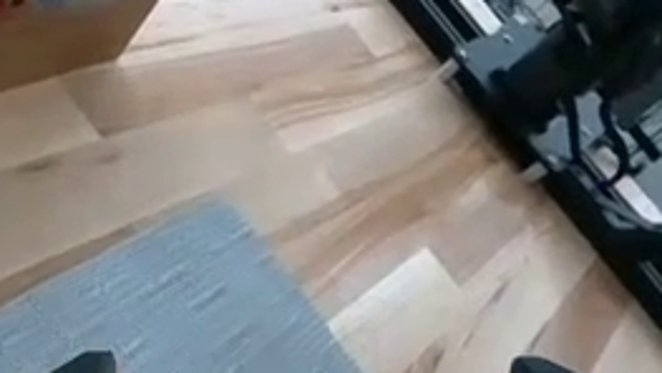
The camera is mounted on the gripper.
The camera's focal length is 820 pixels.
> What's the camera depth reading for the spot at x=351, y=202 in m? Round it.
0.49 m
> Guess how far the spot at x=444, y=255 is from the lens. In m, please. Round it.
0.52 m
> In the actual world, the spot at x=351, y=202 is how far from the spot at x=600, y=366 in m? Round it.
0.22 m
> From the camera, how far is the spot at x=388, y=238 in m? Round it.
0.49 m
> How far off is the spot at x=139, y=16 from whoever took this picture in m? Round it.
0.40 m
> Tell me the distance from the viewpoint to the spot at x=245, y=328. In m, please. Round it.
0.37 m
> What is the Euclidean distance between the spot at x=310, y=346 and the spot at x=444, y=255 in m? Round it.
0.16 m
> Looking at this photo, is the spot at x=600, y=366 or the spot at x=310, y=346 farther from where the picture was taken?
The spot at x=600, y=366
